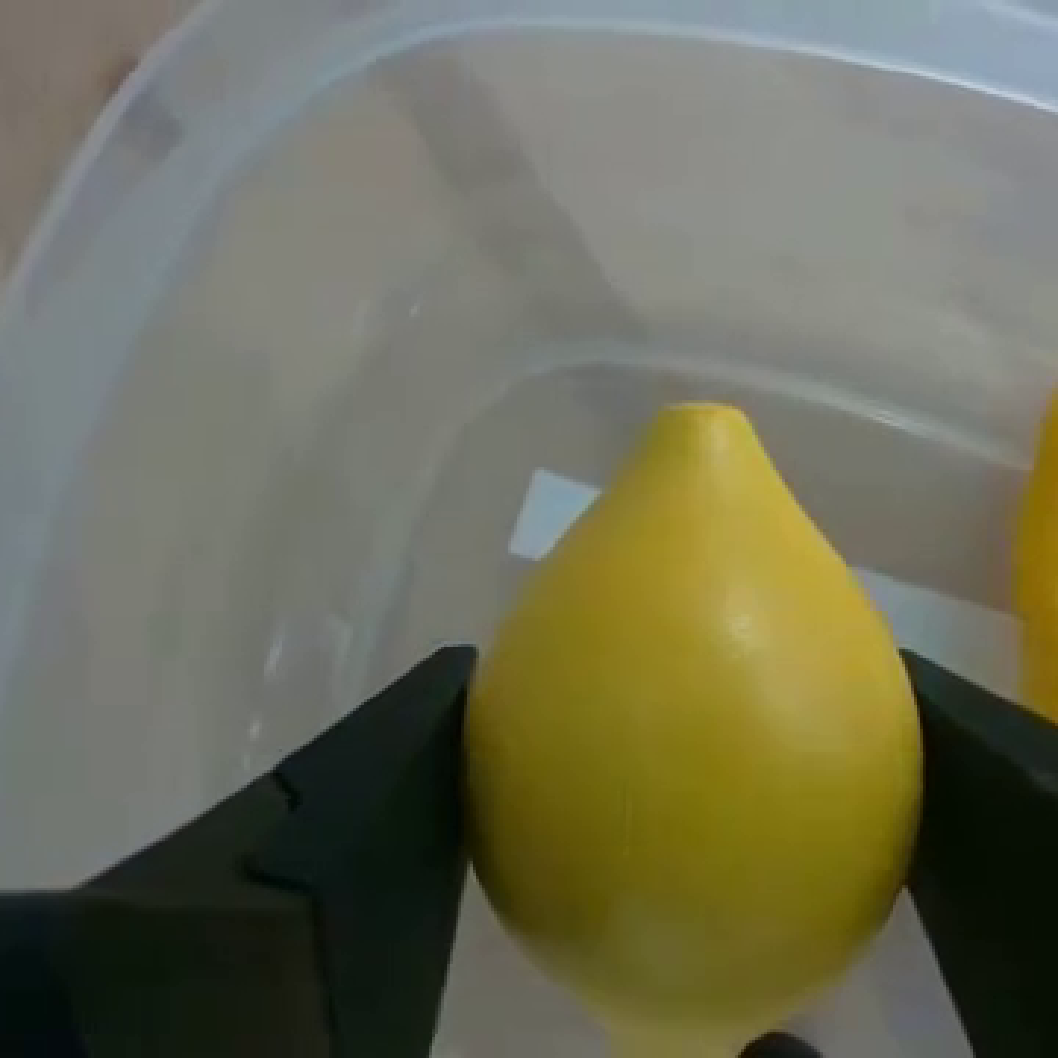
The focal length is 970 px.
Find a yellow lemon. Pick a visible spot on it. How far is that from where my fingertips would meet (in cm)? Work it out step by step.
Where the fingertips would meet: pixel (701, 693), depth ≈ 10.9 cm
Yellow lemon: pixel (695, 721), depth ≈ 8.0 cm
Forward = object depth - fingertip depth = 8.0 - 10.9 = -2.9 cm
Right of the fingertips ≈ -0.3 cm
Down from the fingertips ≈ -0.3 cm
Straight-line distance = sqrt(forward^2 + right^2 + down^2) = sqrt((-2.9)^2 + (-0.3)^2 + (-0.3)^2) = 2.9 cm
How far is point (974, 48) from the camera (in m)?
0.146
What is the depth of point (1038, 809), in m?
0.071
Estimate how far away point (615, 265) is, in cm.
13.9
